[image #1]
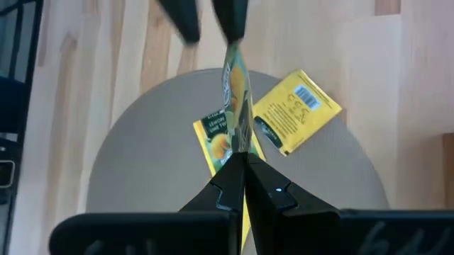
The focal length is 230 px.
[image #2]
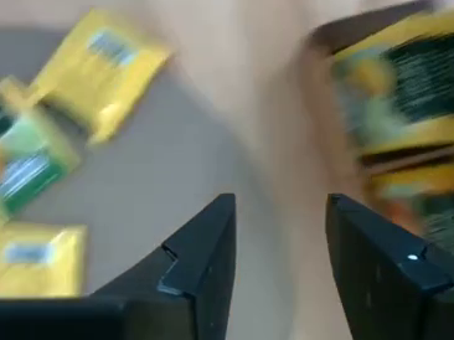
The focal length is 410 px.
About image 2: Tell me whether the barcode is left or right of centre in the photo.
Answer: left
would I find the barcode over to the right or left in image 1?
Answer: right
